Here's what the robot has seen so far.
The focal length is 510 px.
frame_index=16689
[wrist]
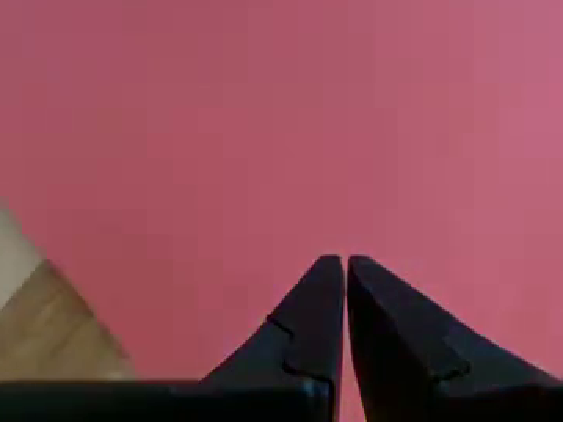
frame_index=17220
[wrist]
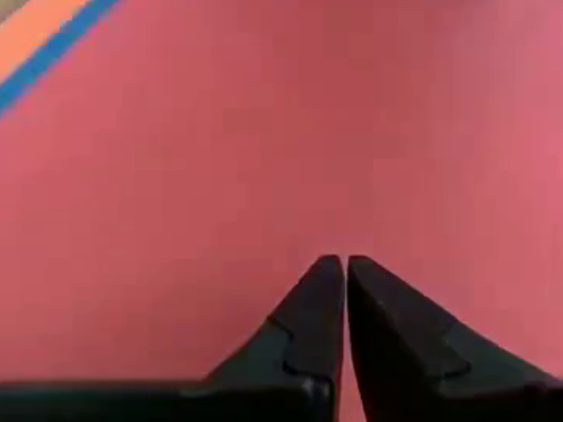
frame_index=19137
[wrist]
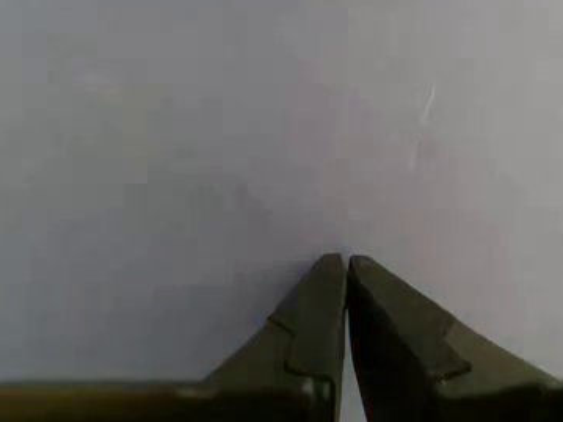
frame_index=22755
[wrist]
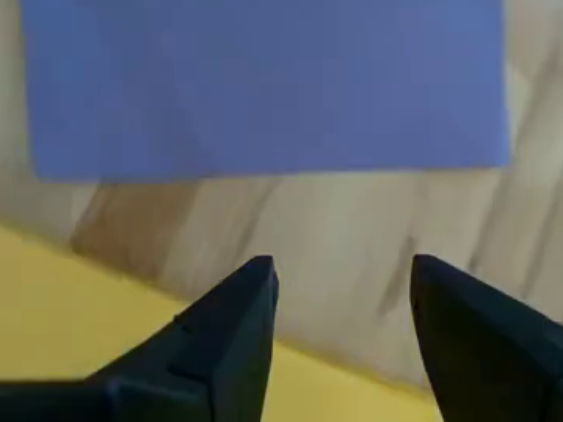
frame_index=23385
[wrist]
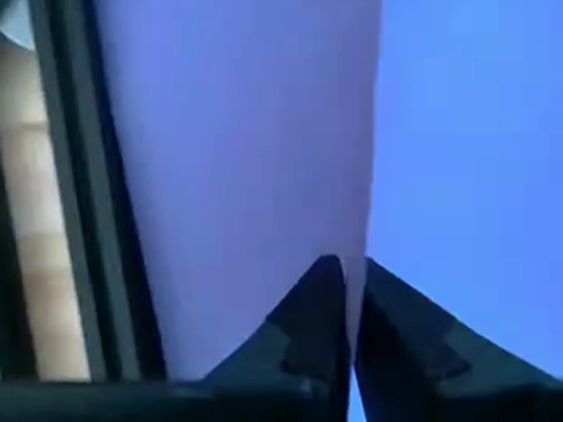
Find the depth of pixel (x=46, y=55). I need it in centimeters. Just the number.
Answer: 18.0
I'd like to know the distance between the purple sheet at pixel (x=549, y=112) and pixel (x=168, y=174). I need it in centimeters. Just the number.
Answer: 13.7
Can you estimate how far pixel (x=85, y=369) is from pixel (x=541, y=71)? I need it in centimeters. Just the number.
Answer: 20.2
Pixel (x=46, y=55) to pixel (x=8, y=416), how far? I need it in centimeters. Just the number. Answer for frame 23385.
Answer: 17.3
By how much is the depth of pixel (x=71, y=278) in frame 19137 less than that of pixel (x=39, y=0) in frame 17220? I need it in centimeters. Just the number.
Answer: 4.3
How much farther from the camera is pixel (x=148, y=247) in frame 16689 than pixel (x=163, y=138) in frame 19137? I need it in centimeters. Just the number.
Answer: 4.6
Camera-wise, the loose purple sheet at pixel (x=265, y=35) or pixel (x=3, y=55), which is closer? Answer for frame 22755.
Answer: pixel (x=3, y=55)
